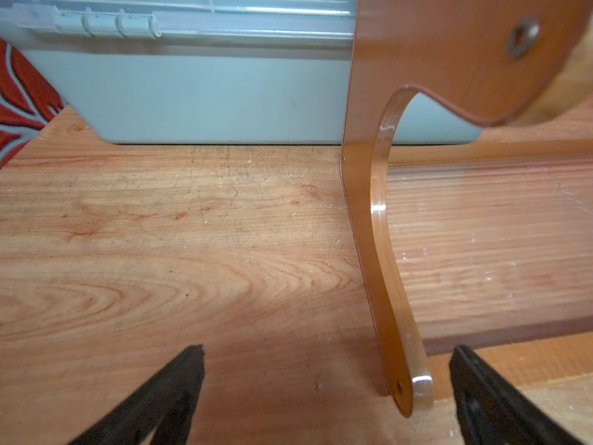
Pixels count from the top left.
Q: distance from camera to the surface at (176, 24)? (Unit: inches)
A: 6.6 in from the camera.
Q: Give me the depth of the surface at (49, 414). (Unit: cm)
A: The camera is 14.9 cm from the surface at (49, 414).
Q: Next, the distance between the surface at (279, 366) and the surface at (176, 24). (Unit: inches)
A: Looks like 8.4 in.
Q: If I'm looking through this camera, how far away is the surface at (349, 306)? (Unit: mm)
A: That's 170 mm.
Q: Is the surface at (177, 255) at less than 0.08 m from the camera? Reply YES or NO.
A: NO
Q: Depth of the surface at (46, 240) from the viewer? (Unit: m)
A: Estimated at 0.214 m.
